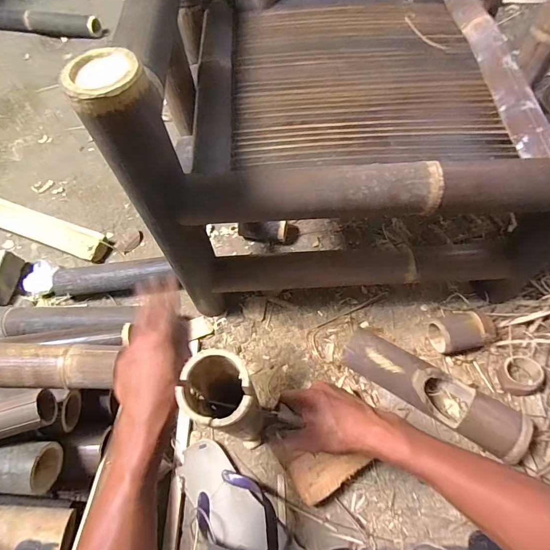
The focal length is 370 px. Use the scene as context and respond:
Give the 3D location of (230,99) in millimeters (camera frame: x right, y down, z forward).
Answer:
(-70, -273, 568)

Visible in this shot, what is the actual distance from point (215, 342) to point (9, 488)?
14.46 inches

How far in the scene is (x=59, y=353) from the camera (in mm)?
562

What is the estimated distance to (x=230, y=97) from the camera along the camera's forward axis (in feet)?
1.870

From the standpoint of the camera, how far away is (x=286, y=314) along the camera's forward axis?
0.750m

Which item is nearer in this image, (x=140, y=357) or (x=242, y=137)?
(x=140, y=357)

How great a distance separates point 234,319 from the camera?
2.444 feet

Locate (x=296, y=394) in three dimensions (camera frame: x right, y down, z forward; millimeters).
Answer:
(26, 146, 447)

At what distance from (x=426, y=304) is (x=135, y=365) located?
57.7 cm

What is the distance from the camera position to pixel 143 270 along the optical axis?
74.2 cm

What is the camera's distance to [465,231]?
80.8 centimetres

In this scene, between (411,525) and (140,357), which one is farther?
(411,525)

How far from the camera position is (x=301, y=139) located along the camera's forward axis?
52.5 centimetres

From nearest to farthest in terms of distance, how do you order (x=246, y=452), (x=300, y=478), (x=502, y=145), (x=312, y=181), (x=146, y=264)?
(x=312, y=181), (x=502, y=145), (x=300, y=478), (x=246, y=452), (x=146, y=264)

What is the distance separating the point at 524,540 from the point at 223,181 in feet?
1.543

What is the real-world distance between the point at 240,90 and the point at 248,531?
675 millimetres

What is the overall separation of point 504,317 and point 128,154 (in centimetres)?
71.7

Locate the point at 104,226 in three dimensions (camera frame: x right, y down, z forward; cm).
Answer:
(-40.7, -11.7, 87.4)

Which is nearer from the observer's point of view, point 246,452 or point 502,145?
point 502,145

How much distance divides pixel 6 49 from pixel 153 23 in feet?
4.078

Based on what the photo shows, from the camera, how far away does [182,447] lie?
62.5 centimetres

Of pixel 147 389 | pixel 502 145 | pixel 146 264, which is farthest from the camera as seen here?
pixel 146 264

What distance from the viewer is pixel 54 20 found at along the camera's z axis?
127.9 cm
